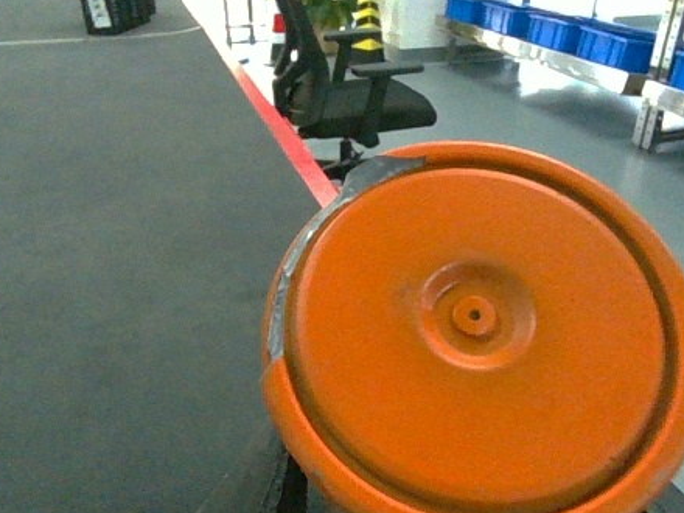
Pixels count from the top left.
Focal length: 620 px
<question>Is the spot at pixel (108, 17) located more distant from the camera compared to the spot at pixel (219, 255)? Write 1 for yes and 0 for no.</question>
<answer>1</answer>
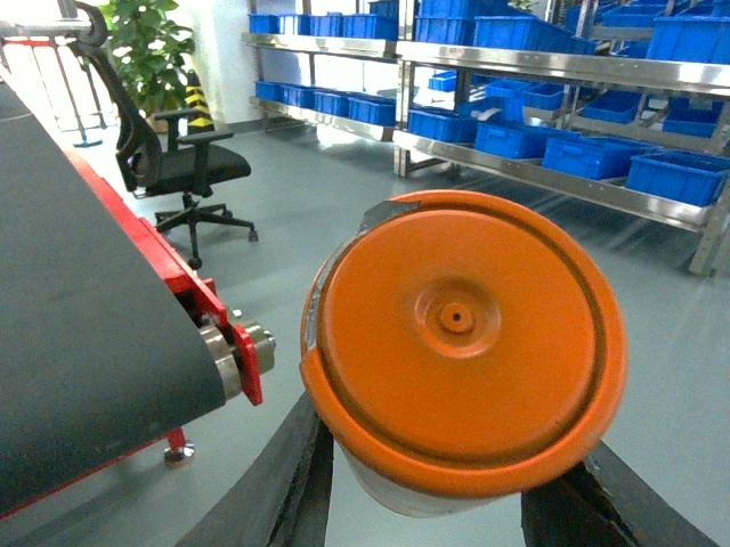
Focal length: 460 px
<question>Is the orange cap at (462, 343) located more distant from the camera compared to the spot at pixel (503, 45)? Write 1 for yes and 0 for no.</question>
<answer>0</answer>
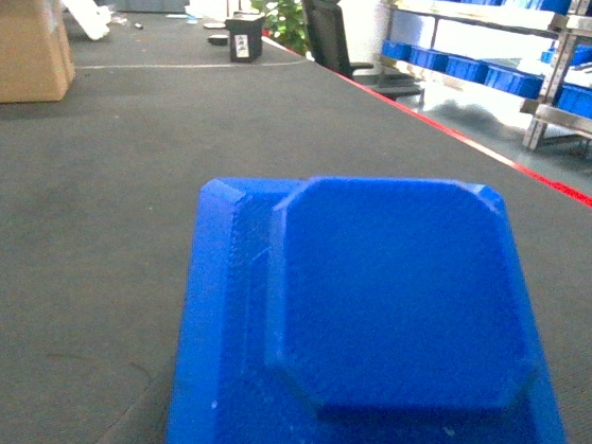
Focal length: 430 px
<question>Is the spot at pixel (56, 120) located more distant from the camera compared to the spot at pixel (580, 416)? Write 1 for yes and 0 for no.</question>
<answer>1</answer>
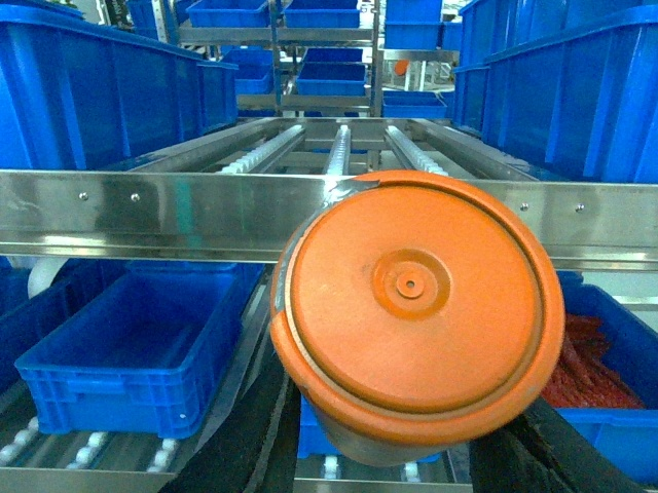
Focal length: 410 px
<question>Is the spot at pixel (100, 387) located more distant from the camera compared to the orange cap at (411, 308)? Write 1 for yes and 0 for no.</question>
<answer>1</answer>
